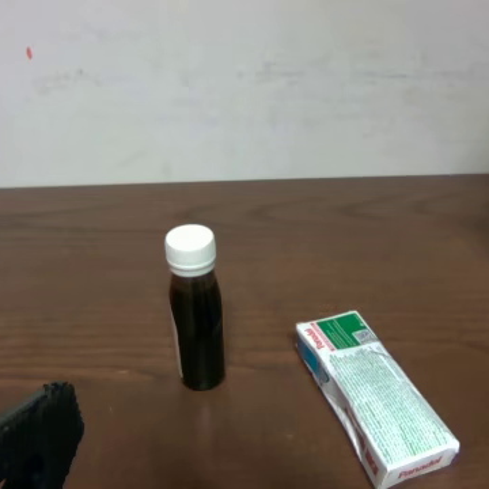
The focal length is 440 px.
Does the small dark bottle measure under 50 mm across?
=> Yep
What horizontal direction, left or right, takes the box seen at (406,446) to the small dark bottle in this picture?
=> left
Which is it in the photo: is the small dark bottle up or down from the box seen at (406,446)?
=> up
